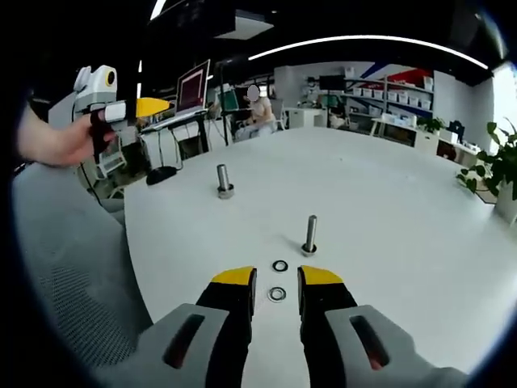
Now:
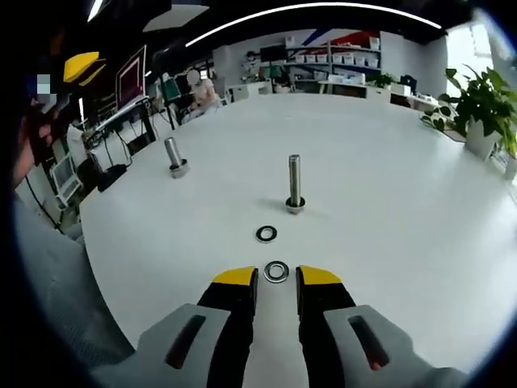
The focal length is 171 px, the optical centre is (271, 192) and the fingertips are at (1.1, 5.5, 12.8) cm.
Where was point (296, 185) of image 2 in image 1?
[311, 237]
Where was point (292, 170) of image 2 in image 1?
[310, 226]
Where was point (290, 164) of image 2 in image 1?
[309, 221]
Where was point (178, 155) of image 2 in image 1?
[227, 180]
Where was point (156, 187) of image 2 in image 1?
[201, 202]
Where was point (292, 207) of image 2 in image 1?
[305, 251]
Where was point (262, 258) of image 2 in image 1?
[272, 284]
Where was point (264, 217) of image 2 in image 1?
[282, 251]
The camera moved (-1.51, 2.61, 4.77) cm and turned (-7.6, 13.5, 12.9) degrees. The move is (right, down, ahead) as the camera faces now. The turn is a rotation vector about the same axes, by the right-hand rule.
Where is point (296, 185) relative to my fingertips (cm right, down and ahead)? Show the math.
In image 1: (311, 237)
Lens distortion: too large to triangulate
Estimated depth ~ 15.6 cm
Right of the camera = (x - centre x) * depth / focal length = (296 - 271) * 15.6 / 171 = 2.3 cm
Down from the camera = (y - centre y) * depth / focal length = (185 - 192) * 15.6 / 171 = -0.6 cm
From the fingertips = (right, down, depth) - fingertips = (2.3, -0.6, 15.6) - (1.1, 5.5, 12.8) = (1.2, -6.1, 2.8) cm
If I closed now, would that point be between the fingertips? no
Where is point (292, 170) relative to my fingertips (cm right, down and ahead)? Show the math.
In image 1: (310, 226)
Lens distortion: small
With the camera's turn undone = (310, 226) rotated by (7.6, -13.5, -12.9) degrees = (273, 198)
Disparity in y = 198 - 170 = 28 px
Pixels from centre = 198 - 192 = 6 px
Depth = (focal length * move down - pixels from centre * move ahead) / disparity = (171 * 2.61 - 6 * 4.77) / 28 = (446.31 - 28.62) / 28 = 417.69 / 28 = 14.9 cm
Right of the camera = (x - centre x) * depth / focal length = (292 - 271) * 14.9 / 171 = 1.8 cm
Down from the camera = (y - centre y) * depth / focal length = (170 - 192) * 14.9 / 171 = -1.9 cm
From the fingertips = (right, down, depth) - fingertips = (1.8, -1.9, 14.9) - (1.1, 5.5, 12.8) = (0.7, -7.4, 2.1) cm
If I closed now, would that point be between the fingertips? no
